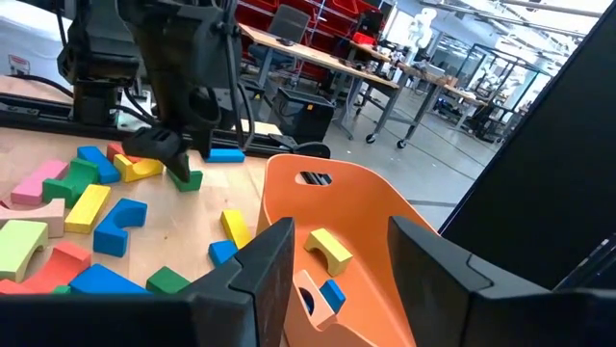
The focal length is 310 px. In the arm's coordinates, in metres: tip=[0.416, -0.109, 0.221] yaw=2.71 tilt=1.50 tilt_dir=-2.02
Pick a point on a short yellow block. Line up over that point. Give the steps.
Short yellow block: at (232, 220)
Spot straight below the gripper: below the image
Offset right in the image ≈ -0.059 m
Offset up in the image ≈ 0.259 m
Image right, in the arm's axes = (cos(yaw), sin(yaw)) = (cos(2.71), sin(2.71)) = (-0.908, 0.418)
Image up, in the arm's axes = (-sin(yaw), cos(yaw)) = (-0.418, -0.908)
Move = offset right * image right + offset up * image up = -0.059 * (-0.908, 0.418) + 0.259 * (-0.418, -0.908) = (-0.055, -0.260) m
Goal = tip + move = (0.416, -0.109) + (-0.055, -0.260) = (0.361, -0.369) m
Distance to move = sqrt((-0.055)^2 + (-0.260)^2) = 0.266 m
Lined up before moving (within 0.02 m)? 0.266 >= 0.02, so no
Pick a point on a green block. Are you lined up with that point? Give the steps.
Green block: at (64, 188)
Spot straight below the gripper: below the image
Offset right in the image ≈ -0.238 m
Offset up in the image ≈ 0.209 m
Image right, in the arm's axes = (cos(yaw), sin(yaw)) = (cos(2.71), sin(2.71)) = (-0.908, 0.418)
Image up, in the arm's axes = (-sin(yaw), cos(yaw)) = (-0.418, -0.908)
Move = offset right * image right + offset up * image up = -0.238 * (-0.908, 0.418) + 0.209 * (-0.418, -0.908) = (0.129, -0.289) m
Goal = tip + move = (0.416, -0.109) + (0.129, -0.289) = (0.545, -0.398) m
Distance to move = sqrt(0.129^2 + (-0.289)^2) = 0.316 m
Lined up (within 0.02 m)? 0.316 >= 0.02, so no
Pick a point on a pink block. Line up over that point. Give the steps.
Pink block: at (26, 194)
Spot straight below the gripper: below the image
Offset right in the image ≈ -0.270 m
Offset up in the image ≈ 0.197 m
Image right, in the arm's axes = (cos(yaw), sin(yaw)) = (cos(2.71), sin(2.71)) = (-0.908, 0.418)
Image up, in the arm's axes = (-sin(yaw), cos(yaw)) = (-0.418, -0.908)
Move = offset right * image right + offset up * image up = -0.270 * (-0.908, 0.418) + 0.197 * (-0.418, -0.908) = (0.163, -0.292) m
Goal = tip + move = (0.416, -0.109) + (0.163, -0.292) = (0.579, -0.401) m
Distance to move = sqrt(0.163^2 + (-0.292)^2) = 0.334 m
Lined up before moving (within 0.02 m)? 0.334 >= 0.02, so no
